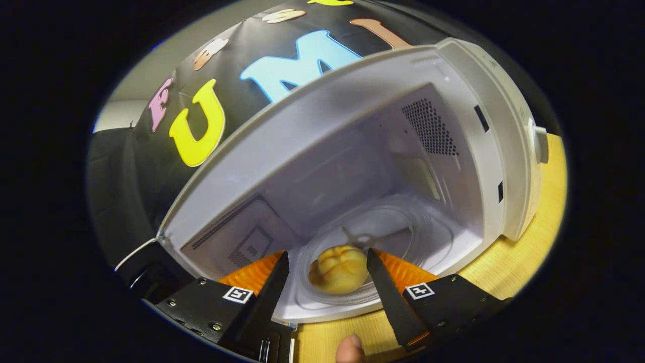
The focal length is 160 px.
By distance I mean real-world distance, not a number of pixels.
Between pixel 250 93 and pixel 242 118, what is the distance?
0.305 feet

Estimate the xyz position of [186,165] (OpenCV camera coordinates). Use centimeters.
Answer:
(-49.2, -9.0, 41.7)

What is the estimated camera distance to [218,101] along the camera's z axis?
36.3 centimetres

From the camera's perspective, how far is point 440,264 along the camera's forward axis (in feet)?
0.382

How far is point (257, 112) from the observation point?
0.374 metres

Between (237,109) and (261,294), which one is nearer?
(261,294)

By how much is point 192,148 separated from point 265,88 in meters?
0.329

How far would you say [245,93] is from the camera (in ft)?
1.176

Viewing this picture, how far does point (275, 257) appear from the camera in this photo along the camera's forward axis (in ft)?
0.416

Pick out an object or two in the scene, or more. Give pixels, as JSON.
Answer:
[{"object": "glass turntable", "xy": [403, 232]}, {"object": "open microwave", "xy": [468, 150]}, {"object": "tabletop", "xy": [509, 273]}, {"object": "yellow food", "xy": [338, 269]}]

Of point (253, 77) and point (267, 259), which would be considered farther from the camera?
point (253, 77)

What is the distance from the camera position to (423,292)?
57 millimetres

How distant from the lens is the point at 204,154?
40.7 centimetres

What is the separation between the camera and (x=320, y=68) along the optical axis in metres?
0.330

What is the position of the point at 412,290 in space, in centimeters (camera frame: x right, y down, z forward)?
(4.5, 6.2, 6.2)

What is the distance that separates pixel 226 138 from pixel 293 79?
0.882ft

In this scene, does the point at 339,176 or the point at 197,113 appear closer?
the point at 339,176

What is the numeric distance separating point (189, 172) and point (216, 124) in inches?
8.63
